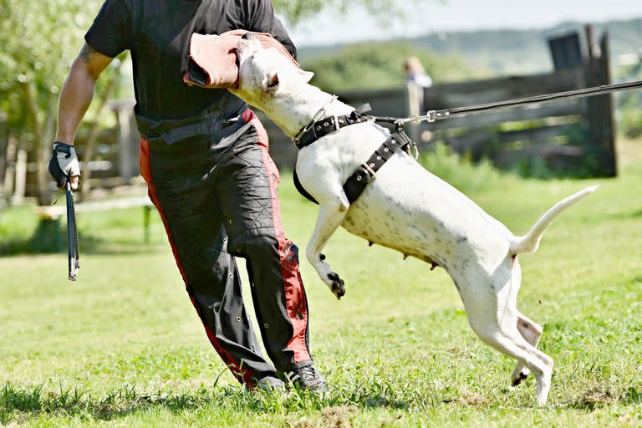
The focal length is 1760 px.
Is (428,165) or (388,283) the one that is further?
(428,165)

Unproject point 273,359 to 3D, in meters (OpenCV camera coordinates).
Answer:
(-0.24, 0.74, 9.00)

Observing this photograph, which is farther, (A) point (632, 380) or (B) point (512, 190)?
(B) point (512, 190)

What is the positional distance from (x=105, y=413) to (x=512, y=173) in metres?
25.9

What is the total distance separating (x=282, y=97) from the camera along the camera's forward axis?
8.07 metres

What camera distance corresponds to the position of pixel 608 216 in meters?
23.9

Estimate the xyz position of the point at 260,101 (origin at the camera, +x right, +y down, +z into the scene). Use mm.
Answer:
(-280, -519, 8141)

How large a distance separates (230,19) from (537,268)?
9.10 metres

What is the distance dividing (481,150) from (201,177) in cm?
2677

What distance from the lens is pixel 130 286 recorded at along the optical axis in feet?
68.1

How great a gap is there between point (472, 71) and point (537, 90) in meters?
27.6

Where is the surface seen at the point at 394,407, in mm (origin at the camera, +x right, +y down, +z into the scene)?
(347, 907, 8266)

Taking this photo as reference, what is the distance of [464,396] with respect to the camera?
8.55m

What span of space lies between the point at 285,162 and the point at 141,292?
19953 millimetres

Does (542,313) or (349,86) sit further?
(349,86)

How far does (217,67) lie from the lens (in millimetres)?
8031

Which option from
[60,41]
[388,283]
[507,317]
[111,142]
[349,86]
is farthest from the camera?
[349,86]

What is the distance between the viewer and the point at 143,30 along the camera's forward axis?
8852 mm

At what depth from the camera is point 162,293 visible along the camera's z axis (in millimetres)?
19375

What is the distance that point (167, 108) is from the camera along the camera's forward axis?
29.5 feet

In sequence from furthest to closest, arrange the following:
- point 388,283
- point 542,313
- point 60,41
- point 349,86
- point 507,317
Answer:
point 349,86
point 60,41
point 388,283
point 542,313
point 507,317

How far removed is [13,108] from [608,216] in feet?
48.3

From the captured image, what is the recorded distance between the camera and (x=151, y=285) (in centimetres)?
2067
